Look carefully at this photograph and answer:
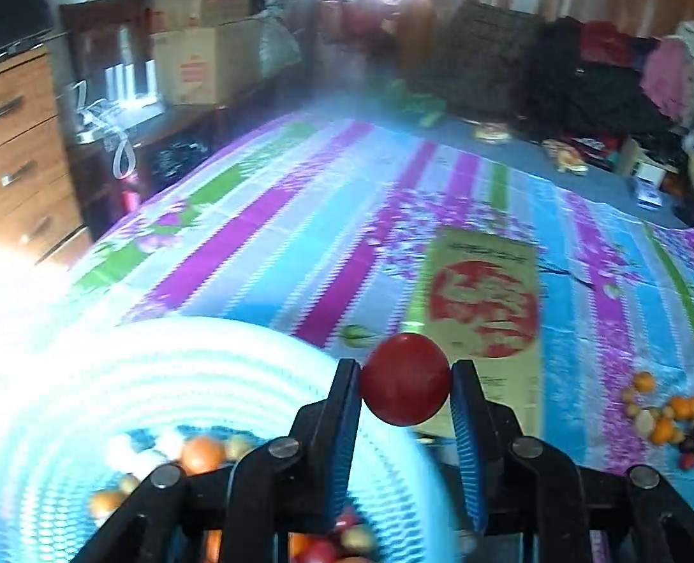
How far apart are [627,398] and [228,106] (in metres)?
1.610

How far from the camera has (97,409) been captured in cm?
28.0

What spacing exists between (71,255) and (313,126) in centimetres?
83.9

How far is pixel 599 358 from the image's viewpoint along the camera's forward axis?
470 mm

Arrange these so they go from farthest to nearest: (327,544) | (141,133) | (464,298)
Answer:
(141,133) → (464,298) → (327,544)

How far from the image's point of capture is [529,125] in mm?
1535

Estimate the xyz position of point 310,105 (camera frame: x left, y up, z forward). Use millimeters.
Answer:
(124, 534, 1106)

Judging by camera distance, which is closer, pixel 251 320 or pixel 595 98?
pixel 251 320

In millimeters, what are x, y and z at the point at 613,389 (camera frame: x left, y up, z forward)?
(-357, -151, 427)

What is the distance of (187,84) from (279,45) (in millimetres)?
598

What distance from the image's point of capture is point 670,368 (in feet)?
1.499

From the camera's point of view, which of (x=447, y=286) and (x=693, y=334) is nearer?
(x=447, y=286)

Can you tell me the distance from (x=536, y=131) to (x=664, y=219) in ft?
2.520

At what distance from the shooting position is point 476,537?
21.7cm

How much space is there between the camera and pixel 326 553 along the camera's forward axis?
0.778 feet

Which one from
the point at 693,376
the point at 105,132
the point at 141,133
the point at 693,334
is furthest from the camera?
the point at 141,133

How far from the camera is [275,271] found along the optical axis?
53.7cm

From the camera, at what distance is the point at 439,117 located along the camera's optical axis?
1.062 metres

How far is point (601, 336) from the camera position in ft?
1.654

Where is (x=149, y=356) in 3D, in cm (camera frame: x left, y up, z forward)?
(17.1, -6.4, 30.2)

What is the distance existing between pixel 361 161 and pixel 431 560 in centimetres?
77.9

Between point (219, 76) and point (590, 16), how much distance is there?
70.92 inches

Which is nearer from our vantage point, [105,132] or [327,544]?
[327,544]
